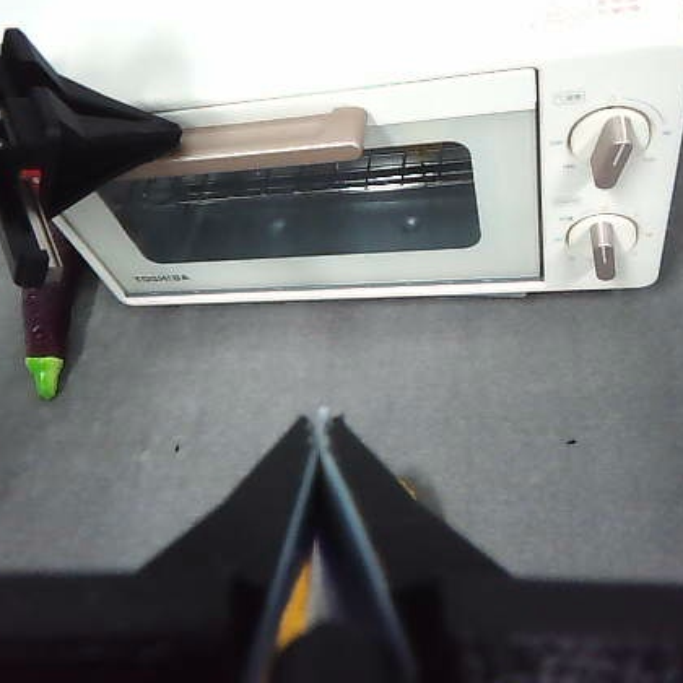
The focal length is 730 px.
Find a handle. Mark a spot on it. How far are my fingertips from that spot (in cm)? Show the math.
Where the fingertips would meet: at (324, 431), depth ≈ 13.4 cm
Handle: at (272, 142), depth ≈ 35.2 cm
Ahead = object depth − fingertip depth = 35.2 − 13.4 = 21.8 cm
Right of the fingertips ≈ -2.5 cm
Down from the fingertips ≈ -9.7 cm
Straight-line distance = √(ahead² + right² + down²) = √(21.8² + (-2.5)² + (-9.7)²) = 24.0 cm
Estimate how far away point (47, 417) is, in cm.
52.3
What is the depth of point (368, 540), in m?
0.086
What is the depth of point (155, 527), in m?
0.454
